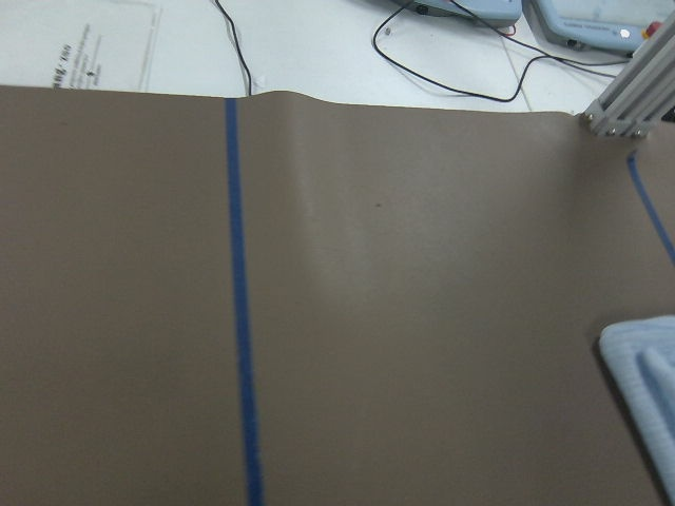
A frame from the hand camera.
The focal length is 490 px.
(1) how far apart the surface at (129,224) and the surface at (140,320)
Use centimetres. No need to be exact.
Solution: roughly 9 cm
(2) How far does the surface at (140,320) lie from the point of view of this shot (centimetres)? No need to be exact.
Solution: roughly 37 cm
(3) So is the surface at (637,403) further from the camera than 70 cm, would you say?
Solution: no
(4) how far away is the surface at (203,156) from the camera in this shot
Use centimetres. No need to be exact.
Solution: roughly 44 cm
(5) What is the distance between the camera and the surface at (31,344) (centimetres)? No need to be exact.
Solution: roughly 35 cm
